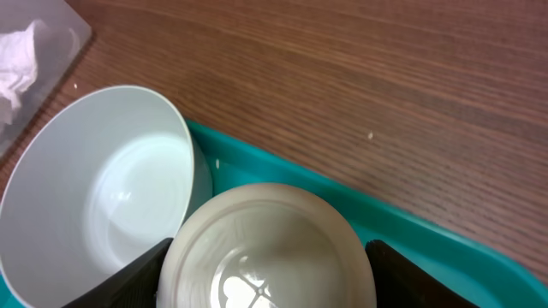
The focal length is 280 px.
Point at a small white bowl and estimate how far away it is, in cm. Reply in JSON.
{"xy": [265, 251], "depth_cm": 7.3}
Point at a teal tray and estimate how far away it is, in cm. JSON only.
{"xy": [478, 273], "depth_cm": 12.5}
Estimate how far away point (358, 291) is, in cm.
6.8
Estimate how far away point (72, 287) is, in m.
0.148
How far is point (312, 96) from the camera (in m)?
0.185
